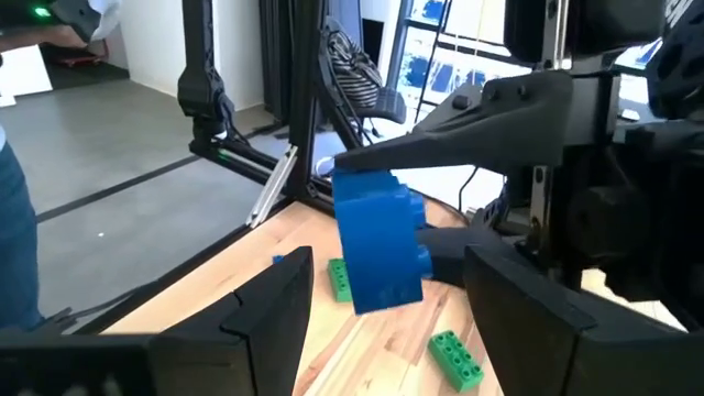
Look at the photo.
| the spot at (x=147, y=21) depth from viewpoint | 289.9 cm |
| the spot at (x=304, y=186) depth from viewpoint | 64.3 cm |
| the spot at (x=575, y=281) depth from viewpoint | 14.3 cm |
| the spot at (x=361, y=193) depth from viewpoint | 10.3 cm |
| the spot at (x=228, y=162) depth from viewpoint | 72.7 cm |
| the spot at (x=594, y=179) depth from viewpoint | 13.2 cm |
